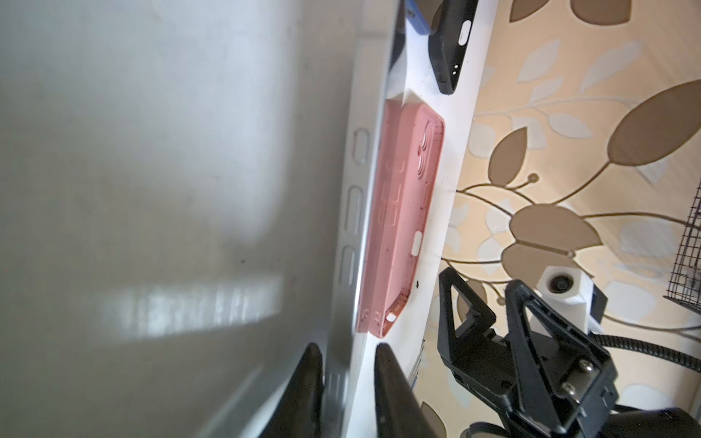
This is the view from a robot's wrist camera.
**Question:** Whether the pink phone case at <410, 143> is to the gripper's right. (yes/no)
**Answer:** Yes

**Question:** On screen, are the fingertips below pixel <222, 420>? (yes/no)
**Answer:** No.

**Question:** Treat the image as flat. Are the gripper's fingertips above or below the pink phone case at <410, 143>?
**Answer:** Below.

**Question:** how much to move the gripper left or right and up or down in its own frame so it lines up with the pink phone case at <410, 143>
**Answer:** 3.6cm right, 6.2cm up.

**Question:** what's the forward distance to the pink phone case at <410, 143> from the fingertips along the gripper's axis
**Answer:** 7.9cm forward.

